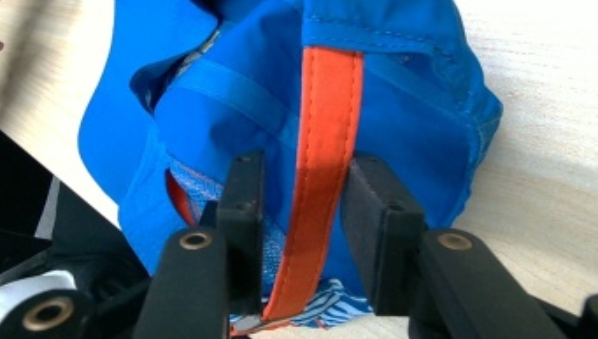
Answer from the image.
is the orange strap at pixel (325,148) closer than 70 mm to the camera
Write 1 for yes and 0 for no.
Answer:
0
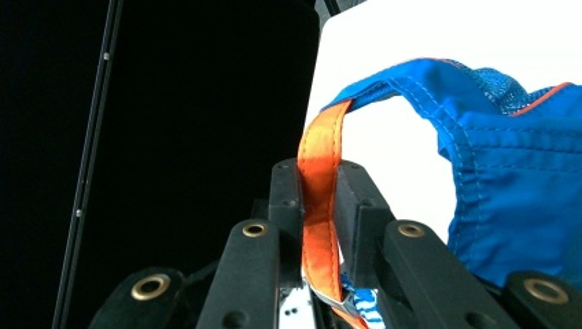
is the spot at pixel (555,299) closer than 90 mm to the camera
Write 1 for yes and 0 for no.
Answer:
1
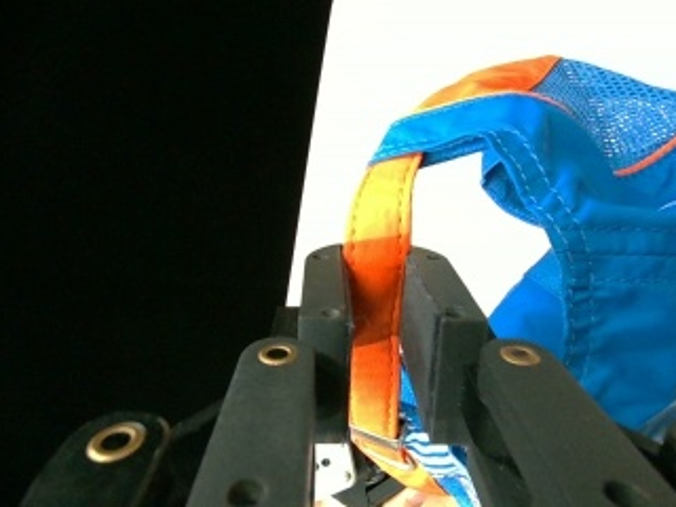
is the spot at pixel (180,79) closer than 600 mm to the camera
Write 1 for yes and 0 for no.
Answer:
0
